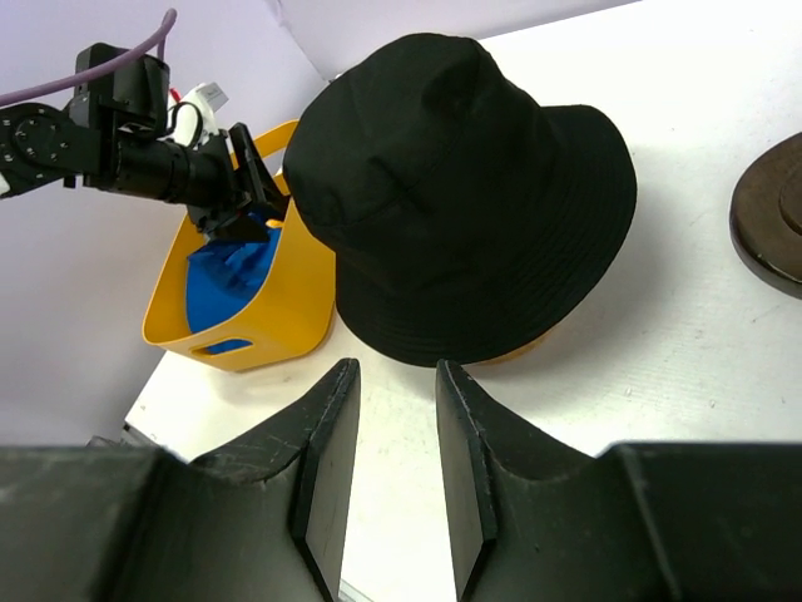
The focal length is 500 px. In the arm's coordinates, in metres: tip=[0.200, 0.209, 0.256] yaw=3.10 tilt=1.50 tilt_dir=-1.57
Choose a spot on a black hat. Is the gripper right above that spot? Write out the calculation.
Black hat: pixel (471, 207)
Where the gripper would land: (605, 518)
Error right in the image: about 0.000 m
Error up in the image: about 0.140 m
Image right, in the arm's axes = (cos(yaw), sin(yaw)) = (cos(3.10), sin(3.10)) = (-0.999, 0.042)
Image up, in the arm's axes = (-sin(yaw), cos(yaw)) = (-0.042, -0.999)
Move = error right * image right + error up * image up = 0.000 * (-0.999, 0.042) + 0.140 * (-0.042, -0.999) = (-0.006, -0.140) m
Target = tip + move = (0.200, 0.209) + (-0.006, -0.140) = (0.194, 0.069) m
Length of the move = sqrt((-0.006)^2 + (-0.140)^2) = 0.140 m
Lined up (within 0.02 m)? 0.140 >= 0.02, so no
